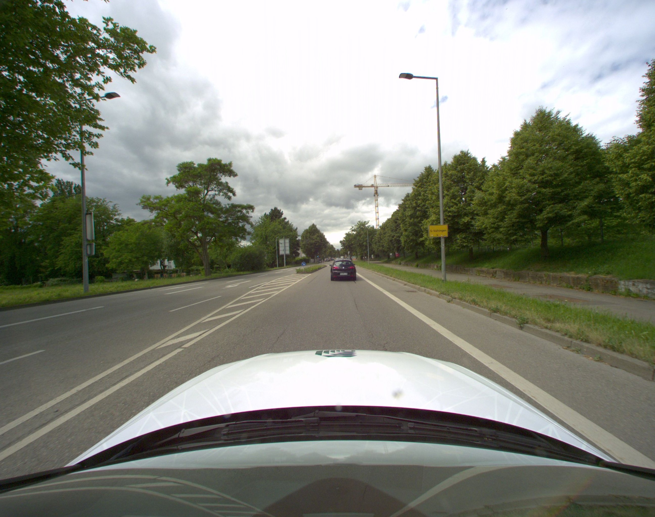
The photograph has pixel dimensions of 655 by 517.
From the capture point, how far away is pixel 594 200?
43.4ft

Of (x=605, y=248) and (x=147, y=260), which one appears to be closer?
(x=605, y=248)

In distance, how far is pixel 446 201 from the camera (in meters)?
21.7

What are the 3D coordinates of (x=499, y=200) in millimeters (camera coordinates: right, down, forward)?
(11293, -3782, 16506)

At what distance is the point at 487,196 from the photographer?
52.2 feet

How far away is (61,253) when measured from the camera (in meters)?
54.3

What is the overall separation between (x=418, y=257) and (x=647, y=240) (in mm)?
30922

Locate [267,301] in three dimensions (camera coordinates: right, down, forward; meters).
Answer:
(-2.27, 1.54, 8.61)

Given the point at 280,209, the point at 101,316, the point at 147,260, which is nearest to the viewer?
the point at 101,316

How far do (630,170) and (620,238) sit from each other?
31.5ft

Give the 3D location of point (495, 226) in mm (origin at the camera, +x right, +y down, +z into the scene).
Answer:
(11039, -2042, 16513)

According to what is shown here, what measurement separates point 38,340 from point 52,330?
38.1 inches

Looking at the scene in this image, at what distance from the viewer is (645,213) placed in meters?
7.65

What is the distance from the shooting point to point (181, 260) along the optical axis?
184 feet

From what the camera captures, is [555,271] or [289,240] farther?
[289,240]

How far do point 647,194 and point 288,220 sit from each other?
212 feet

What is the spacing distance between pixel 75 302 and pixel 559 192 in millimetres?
23789

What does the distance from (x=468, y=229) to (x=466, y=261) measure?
4.37 metres

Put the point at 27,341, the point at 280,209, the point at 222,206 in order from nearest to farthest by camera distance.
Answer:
the point at 27,341 → the point at 222,206 → the point at 280,209

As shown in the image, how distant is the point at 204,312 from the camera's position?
6.96m

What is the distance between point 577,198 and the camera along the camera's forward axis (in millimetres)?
12658

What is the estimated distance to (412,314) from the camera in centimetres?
621

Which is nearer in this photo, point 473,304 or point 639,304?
point 473,304
